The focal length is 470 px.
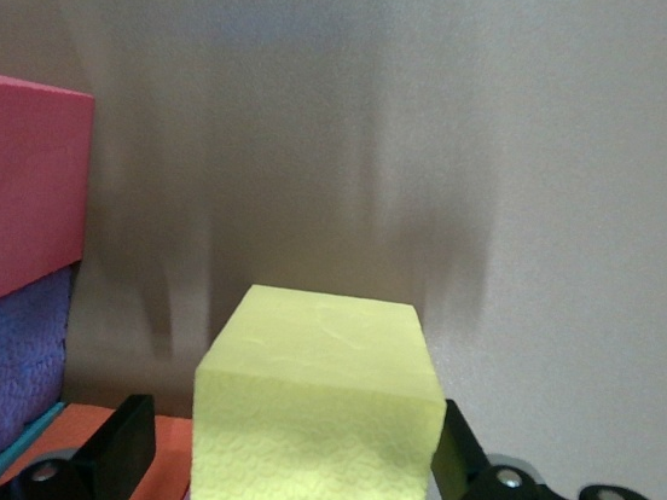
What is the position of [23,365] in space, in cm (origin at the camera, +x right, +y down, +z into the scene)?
(-10.3, 3.8, 15.2)

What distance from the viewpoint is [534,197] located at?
160 millimetres

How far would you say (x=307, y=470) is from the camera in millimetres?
116

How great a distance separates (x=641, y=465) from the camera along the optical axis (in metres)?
0.185

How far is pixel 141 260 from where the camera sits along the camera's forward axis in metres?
0.170

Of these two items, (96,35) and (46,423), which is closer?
(96,35)

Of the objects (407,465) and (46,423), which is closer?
(407,465)

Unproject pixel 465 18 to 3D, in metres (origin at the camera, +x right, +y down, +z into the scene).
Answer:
(0.042, -0.073, 0.147)

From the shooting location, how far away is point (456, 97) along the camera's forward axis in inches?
6.01

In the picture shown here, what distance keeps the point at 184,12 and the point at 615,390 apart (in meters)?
0.203

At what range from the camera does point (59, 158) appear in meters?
0.144

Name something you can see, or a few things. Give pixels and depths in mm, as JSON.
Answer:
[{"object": "yellow block", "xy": [313, 422], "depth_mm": 112}]

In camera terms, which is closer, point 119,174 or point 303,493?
point 303,493

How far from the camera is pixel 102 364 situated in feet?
0.594

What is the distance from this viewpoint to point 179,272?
17.1 centimetres

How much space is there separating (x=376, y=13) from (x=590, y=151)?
8.4 cm

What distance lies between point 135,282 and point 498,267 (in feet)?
0.433

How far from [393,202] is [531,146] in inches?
1.92
